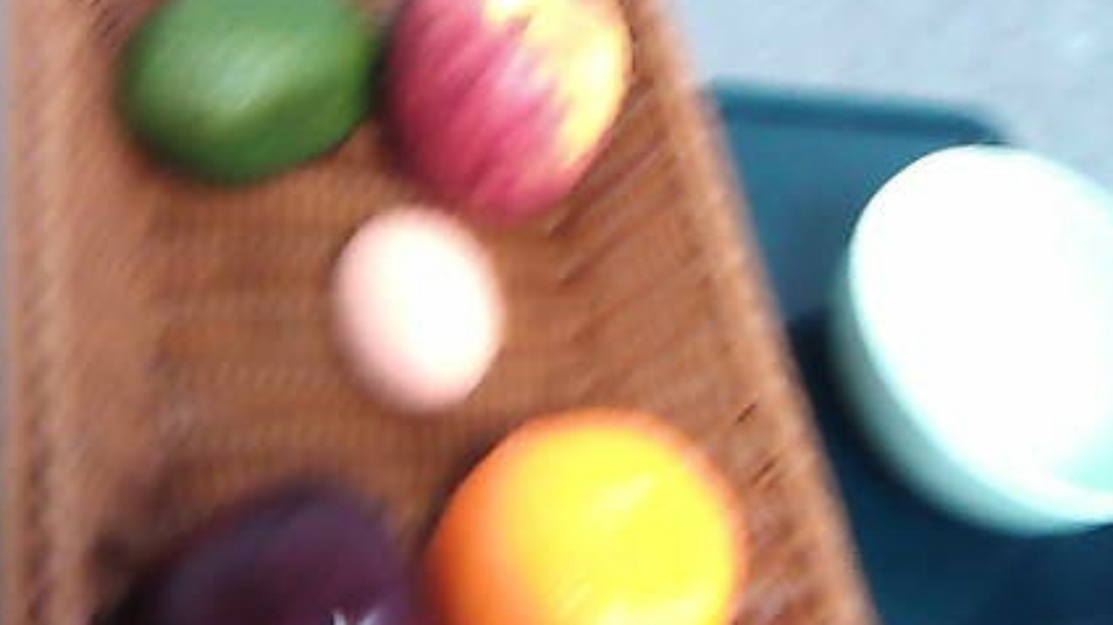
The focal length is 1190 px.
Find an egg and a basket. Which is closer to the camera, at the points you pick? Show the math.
Egg: pixel (416, 308), depth ~ 32.7 cm
Basket: pixel (64, 169), depth ~ 29.0 cm
Compare the depths: 29.0 < 32.7
Answer: basket
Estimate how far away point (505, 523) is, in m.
0.284
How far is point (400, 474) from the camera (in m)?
0.341
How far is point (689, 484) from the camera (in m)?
0.301
